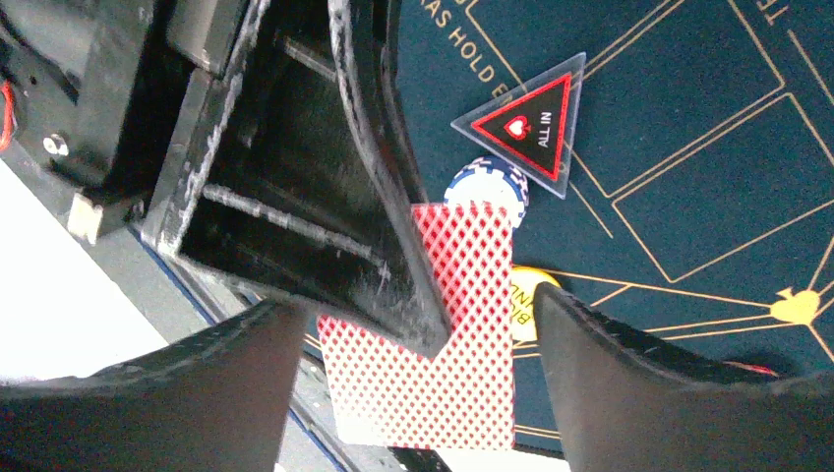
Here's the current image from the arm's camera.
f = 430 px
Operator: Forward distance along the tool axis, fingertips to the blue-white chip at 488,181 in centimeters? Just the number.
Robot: 7.2
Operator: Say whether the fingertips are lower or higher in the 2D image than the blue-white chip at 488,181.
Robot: lower
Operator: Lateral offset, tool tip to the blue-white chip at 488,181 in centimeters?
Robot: 3.4 right
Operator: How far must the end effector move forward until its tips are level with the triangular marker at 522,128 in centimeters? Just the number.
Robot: 9.8
